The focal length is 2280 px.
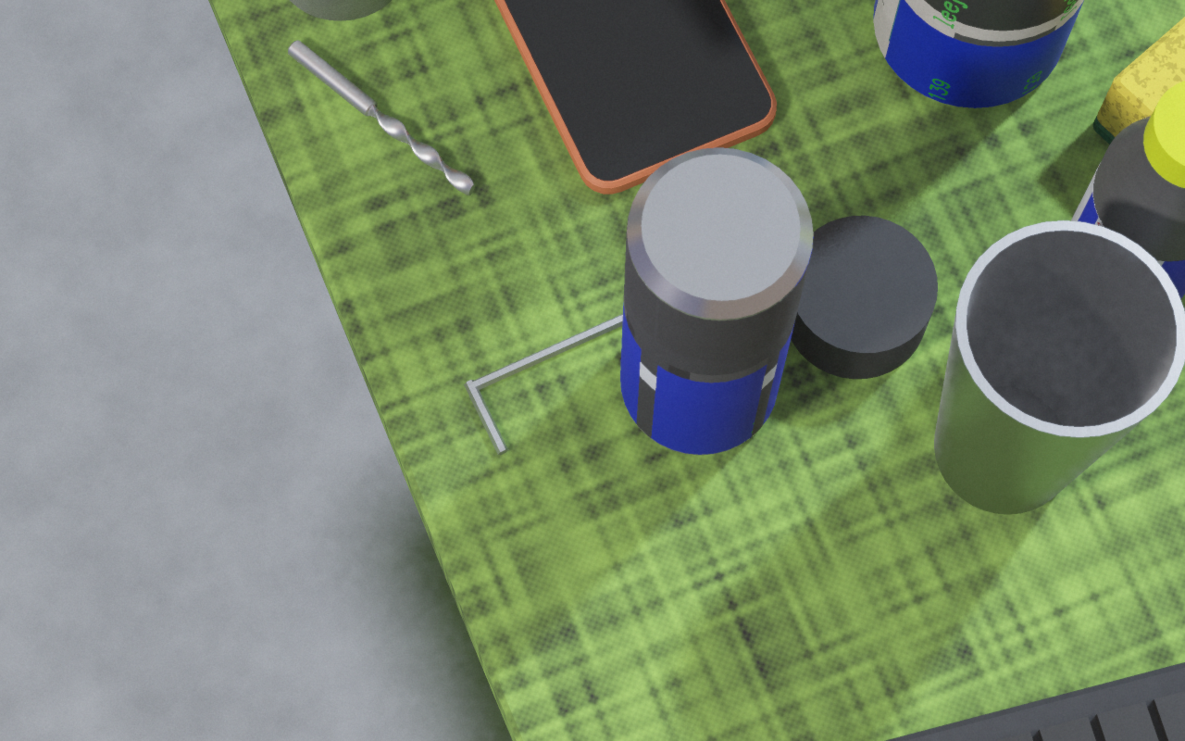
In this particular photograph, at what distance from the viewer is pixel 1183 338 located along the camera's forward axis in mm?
657

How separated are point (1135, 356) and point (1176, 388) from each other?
0.086 meters

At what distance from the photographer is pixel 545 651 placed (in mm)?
741

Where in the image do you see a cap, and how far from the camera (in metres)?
(864, 297), 0.754 metres

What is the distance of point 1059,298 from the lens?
0.706 metres

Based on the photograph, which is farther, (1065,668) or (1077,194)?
(1077,194)

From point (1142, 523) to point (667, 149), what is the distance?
204mm

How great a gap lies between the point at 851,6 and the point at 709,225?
0.673ft

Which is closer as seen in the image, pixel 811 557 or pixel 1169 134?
pixel 1169 134

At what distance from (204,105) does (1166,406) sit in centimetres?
90.6

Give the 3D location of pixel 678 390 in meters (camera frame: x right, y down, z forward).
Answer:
(0.026, 0.006, 0.703)

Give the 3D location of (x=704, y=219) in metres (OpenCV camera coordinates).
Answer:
(0.032, -0.043, 0.646)

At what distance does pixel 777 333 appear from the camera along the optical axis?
0.672 metres

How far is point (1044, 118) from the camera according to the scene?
0.806 m

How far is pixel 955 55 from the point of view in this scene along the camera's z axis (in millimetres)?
768

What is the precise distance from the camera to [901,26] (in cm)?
77.8

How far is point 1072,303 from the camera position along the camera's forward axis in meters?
0.706

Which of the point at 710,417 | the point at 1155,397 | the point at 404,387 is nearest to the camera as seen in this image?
the point at 1155,397
